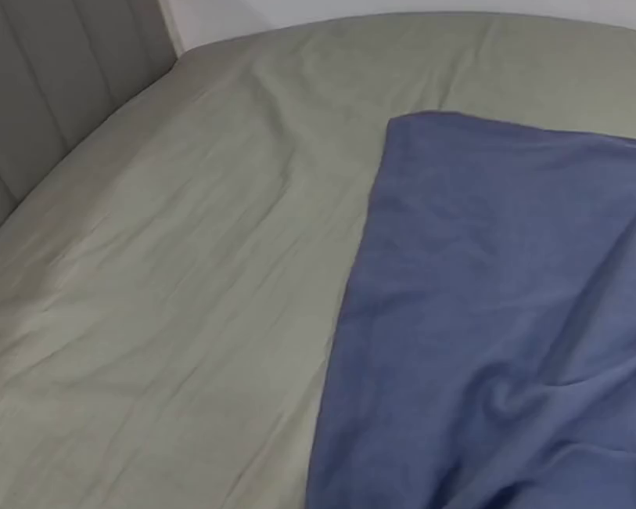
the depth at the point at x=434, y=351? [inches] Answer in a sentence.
The point at x=434, y=351 appears at a camera distance of 8.8 in.
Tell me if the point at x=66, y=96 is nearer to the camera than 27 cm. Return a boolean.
False
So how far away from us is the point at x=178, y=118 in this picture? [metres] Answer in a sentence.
From the viewpoint of this photo, the point at x=178, y=118 is 0.613 m away.
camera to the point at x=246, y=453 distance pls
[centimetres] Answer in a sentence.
The camera sees the point at x=246, y=453 at a depth of 20.6 cm.
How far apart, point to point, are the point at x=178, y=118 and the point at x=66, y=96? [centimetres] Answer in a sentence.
Measured point to point, the point at x=178, y=118 and the point at x=66, y=96 are 24.4 cm apart.
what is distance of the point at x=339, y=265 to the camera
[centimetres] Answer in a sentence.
The point at x=339, y=265 sits 30.2 cm from the camera.
